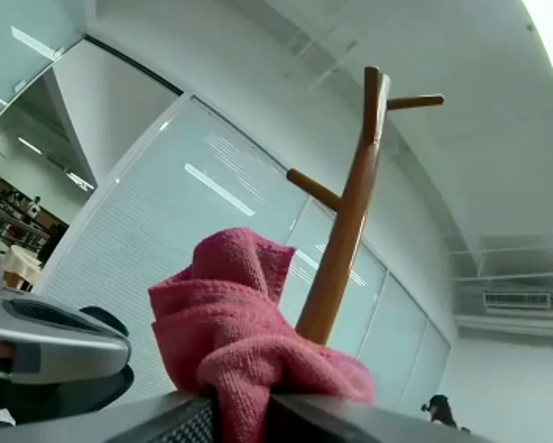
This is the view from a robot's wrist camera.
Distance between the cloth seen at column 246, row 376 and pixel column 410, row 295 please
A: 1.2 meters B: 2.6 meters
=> B
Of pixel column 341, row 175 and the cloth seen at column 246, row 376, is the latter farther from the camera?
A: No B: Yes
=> A
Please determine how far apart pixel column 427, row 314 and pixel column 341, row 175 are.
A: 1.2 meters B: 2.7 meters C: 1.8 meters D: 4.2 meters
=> C
